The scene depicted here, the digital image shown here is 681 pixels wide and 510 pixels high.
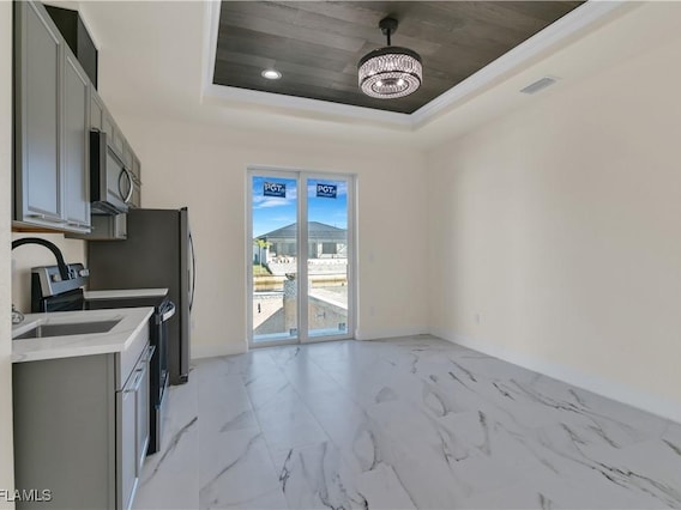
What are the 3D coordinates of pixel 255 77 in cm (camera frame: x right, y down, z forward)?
(-82, -174, 371)

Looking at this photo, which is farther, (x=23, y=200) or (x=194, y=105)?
(x=194, y=105)

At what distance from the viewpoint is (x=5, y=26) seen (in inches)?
48.8

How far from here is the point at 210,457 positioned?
241cm

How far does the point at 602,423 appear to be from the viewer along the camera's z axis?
8.98 feet

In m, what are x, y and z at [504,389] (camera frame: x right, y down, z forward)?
(1.51, 1.24, 3.42)

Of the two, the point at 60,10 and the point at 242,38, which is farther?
the point at 242,38

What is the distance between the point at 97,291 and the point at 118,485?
2379 mm

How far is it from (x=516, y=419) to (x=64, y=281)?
3393 mm

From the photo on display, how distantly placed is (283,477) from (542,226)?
3.31 m

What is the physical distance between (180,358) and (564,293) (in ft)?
12.3

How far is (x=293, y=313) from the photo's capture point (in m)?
5.21

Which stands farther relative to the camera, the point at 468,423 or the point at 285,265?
the point at 285,265

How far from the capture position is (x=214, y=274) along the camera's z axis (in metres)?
4.64

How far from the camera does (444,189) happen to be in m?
5.37

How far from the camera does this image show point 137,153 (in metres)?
4.31

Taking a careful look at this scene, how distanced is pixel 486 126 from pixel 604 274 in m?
2.23

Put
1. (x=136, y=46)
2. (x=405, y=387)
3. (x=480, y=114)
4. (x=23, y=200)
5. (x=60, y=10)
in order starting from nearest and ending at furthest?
(x=23, y=200)
(x=60, y=10)
(x=136, y=46)
(x=405, y=387)
(x=480, y=114)

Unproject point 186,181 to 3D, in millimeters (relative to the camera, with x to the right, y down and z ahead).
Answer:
(-1819, -874, 4519)

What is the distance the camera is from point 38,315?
2.19 meters

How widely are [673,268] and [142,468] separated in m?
3.90

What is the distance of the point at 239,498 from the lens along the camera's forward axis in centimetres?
202

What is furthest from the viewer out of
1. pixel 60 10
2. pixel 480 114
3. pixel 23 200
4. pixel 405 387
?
pixel 480 114
